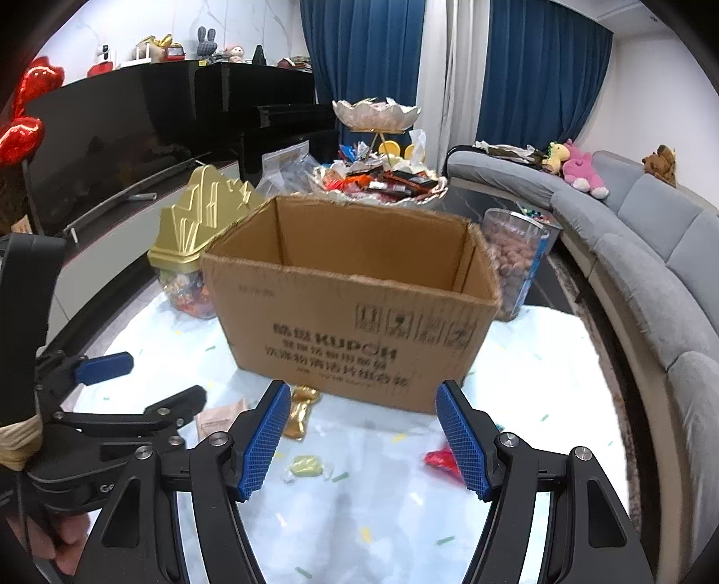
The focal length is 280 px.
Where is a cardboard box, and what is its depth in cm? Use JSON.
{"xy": [355, 301], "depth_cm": 18.5}
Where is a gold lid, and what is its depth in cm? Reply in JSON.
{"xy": [213, 201], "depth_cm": 32.4}
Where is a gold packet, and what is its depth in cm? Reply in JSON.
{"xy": [305, 396], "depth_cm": 26.8}
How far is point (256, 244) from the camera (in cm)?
28.8
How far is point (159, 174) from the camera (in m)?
1.129
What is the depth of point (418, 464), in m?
0.225
